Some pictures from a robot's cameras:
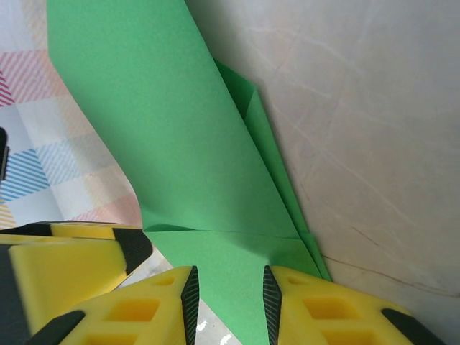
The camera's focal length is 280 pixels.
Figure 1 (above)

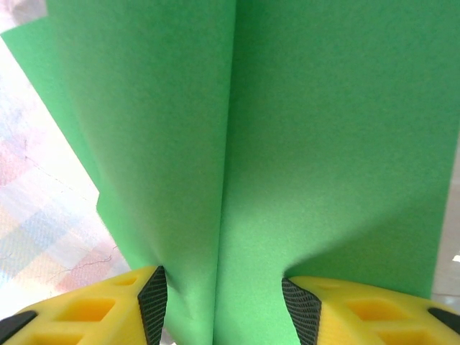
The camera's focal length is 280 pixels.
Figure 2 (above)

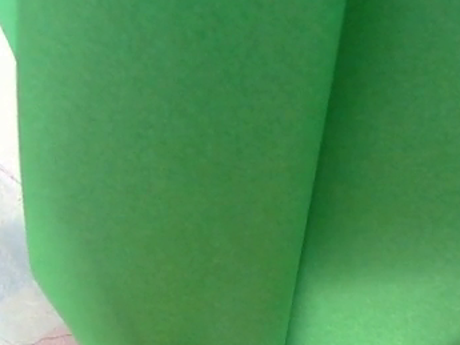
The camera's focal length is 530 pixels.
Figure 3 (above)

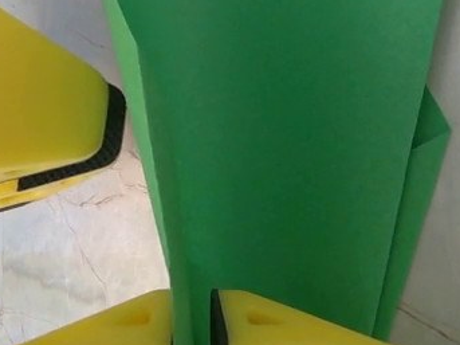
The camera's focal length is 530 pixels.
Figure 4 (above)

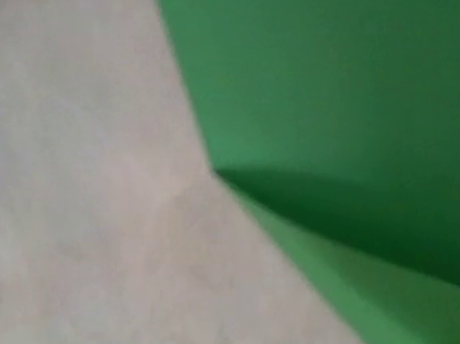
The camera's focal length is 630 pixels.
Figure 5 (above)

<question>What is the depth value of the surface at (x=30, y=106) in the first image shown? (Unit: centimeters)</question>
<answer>35.7 centimetres</answer>
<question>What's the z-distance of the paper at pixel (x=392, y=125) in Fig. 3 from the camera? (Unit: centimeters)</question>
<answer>6.2 centimetres</answer>
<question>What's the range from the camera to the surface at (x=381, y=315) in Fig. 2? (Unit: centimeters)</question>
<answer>6.8 centimetres</answer>
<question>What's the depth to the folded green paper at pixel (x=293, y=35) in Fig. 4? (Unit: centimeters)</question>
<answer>10.1 centimetres</answer>
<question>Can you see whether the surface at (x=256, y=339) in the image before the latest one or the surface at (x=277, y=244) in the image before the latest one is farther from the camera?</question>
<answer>the surface at (x=277, y=244) in the image before the latest one</answer>
